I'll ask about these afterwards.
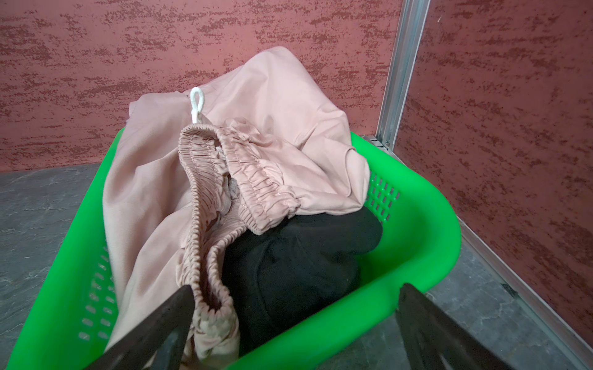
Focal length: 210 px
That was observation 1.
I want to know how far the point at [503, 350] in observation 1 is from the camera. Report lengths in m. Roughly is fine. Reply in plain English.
It's about 0.16 meters away.
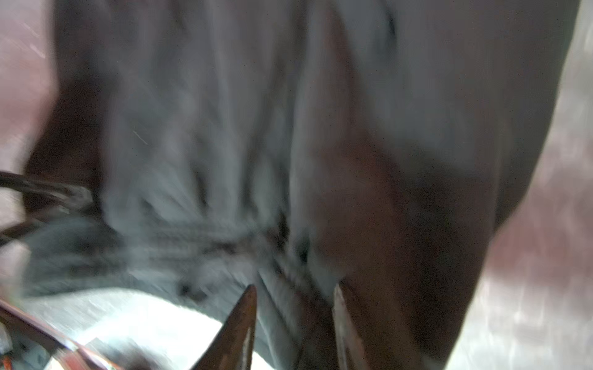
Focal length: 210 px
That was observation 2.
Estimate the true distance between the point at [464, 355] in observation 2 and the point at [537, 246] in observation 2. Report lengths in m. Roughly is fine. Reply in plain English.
It comes to 0.08 meters.
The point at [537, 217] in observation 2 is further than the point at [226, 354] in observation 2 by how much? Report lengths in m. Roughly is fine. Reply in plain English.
Estimated 0.07 meters.
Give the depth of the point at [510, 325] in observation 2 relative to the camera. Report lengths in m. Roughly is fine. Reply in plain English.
0.13 meters, roughly.
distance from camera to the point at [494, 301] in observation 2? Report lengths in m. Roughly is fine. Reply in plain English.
0.14 meters or so.
